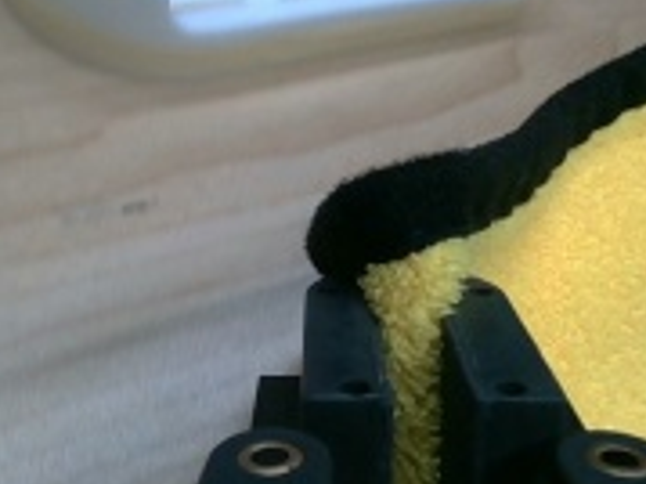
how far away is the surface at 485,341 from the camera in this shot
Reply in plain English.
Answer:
In camera coordinates, the surface at 485,341 has a depth of 8.6 cm.
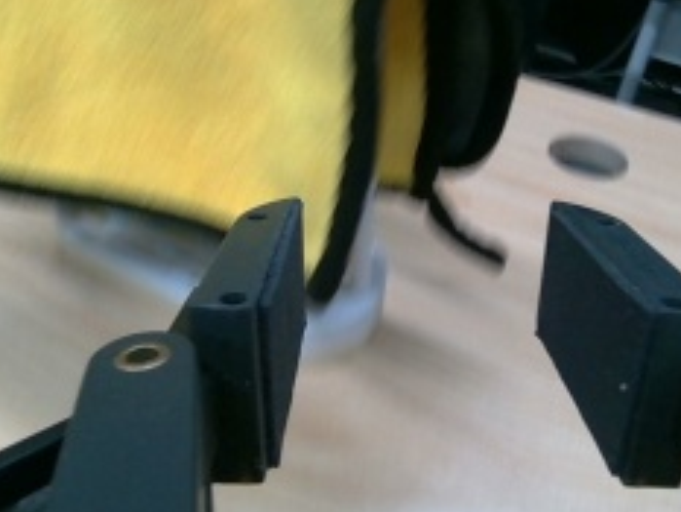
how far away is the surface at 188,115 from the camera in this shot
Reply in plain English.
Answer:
In camera coordinates, the surface at 188,115 has a depth of 19.8 cm.
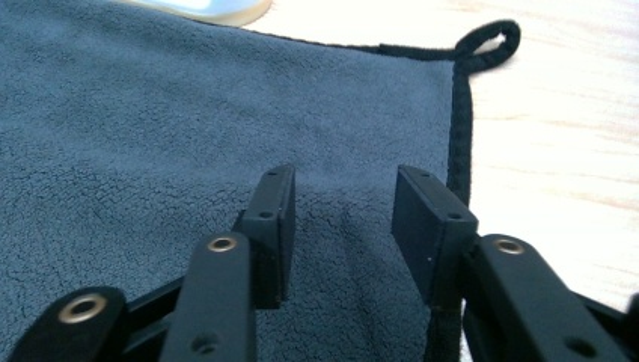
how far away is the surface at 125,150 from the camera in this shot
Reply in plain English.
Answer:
In camera coordinates, the surface at 125,150 has a depth of 12.7 cm.
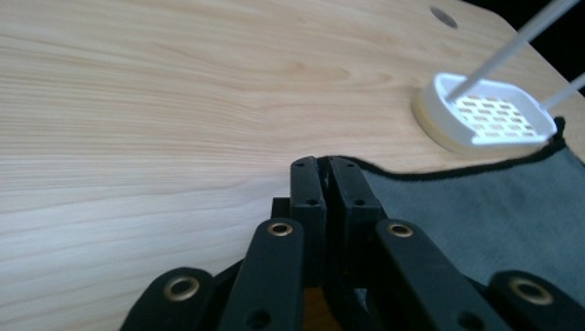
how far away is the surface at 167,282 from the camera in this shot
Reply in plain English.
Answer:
In camera coordinates, the surface at 167,282 has a depth of 5.7 cm.
